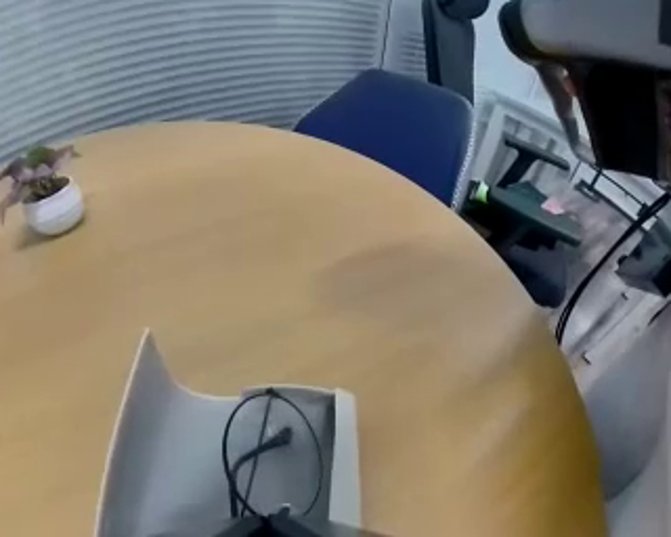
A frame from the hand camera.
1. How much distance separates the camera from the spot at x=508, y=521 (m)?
0.132
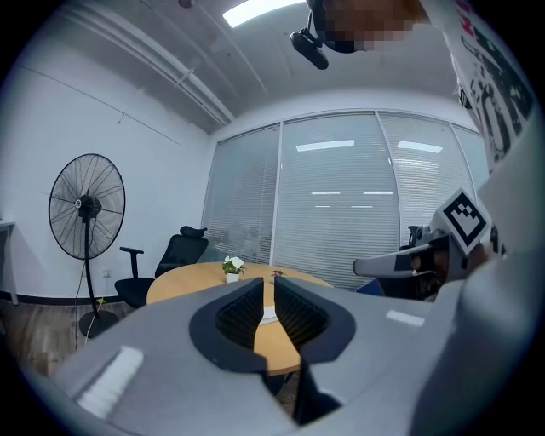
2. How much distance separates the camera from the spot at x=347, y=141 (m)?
1.064
